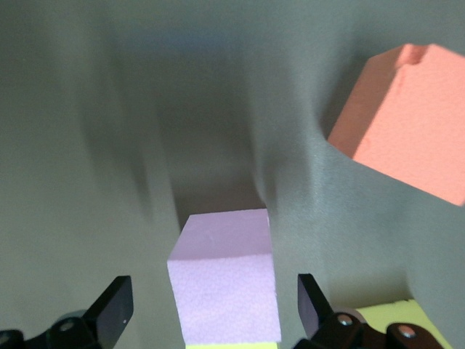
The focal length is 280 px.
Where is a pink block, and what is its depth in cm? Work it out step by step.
Pixel: (226, 283)
Opposite edges: (171, 285), (274, 275)
Size in pixels = sqrt((274 - 171)^2 + (285 - 275)^2) = 103 px
Physical size ≈ 5.6 cm
Distance = focal length * physical size / size in pixels = 280 * 5.6 / 103 = 15.2 cm
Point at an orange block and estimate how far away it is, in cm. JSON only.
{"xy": [406, 134], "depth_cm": 13.0}
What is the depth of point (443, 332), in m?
0.221
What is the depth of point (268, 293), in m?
0.149
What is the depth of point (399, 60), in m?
0.130
